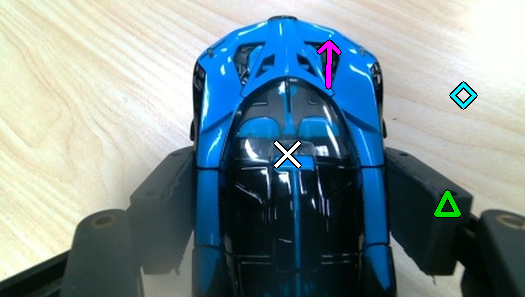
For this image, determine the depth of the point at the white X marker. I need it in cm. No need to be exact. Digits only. 8
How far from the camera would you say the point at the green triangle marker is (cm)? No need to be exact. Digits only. 6
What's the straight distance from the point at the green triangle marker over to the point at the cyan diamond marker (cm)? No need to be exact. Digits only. 10
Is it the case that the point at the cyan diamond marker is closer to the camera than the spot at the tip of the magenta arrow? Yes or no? no
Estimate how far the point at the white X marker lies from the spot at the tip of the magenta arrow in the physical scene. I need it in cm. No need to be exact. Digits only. 4
